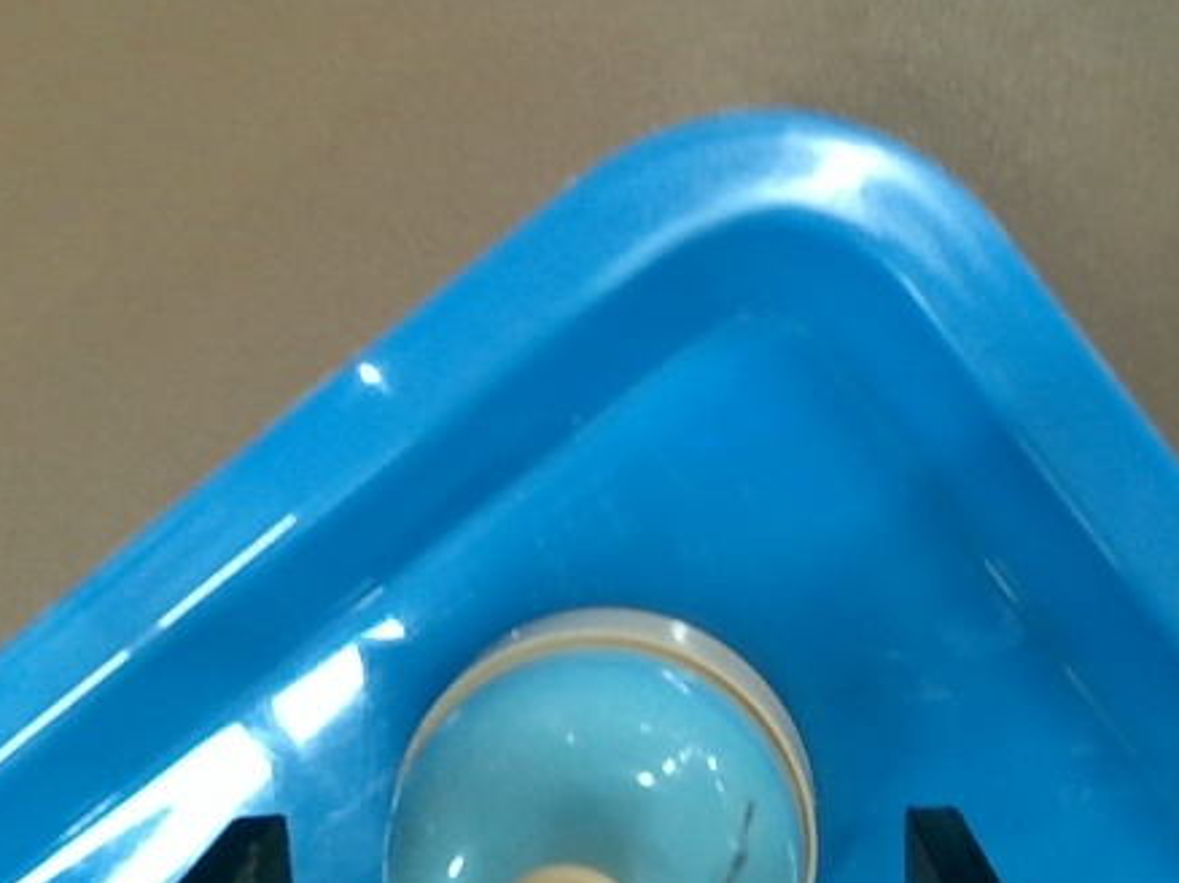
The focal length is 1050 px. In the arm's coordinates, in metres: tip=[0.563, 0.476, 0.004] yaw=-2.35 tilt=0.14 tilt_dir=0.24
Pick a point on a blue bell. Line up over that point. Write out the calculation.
Blue bell: pixel (601, 860)
Where the gripper would land: (599, 830)
Error right in the picture: about 0.006 m
Error up in the picture: about 0.009 m, after correcting for the viewing angle (in raw pixels, the point is below the landing spot)
Picture right, in the arm's axes = (cos(yaw), sin(yaw)) = (cos(-2.35), sin(-2.35)) = (-0.703, -0.711)
Picture up, in the arm's axes = (-sin(yaw), cos(yaw)) = (0.711, -0.703)
Move = error right * picture right + error up * picture up = 0.006 * (-0.703, -0.711) + 0.009 * (0.711, -0.703) = (0.002, -0.011) m
Target = tip + move = (0.563, 0.476) + (0.002, -0.011) = (0.565, 0.465) m
Distance to move = sqrt(0.002^2 + (-0.011)^2) = 0.011 m
Lined up already (within 0.02 m)? 0.011 < 0.02, so yes
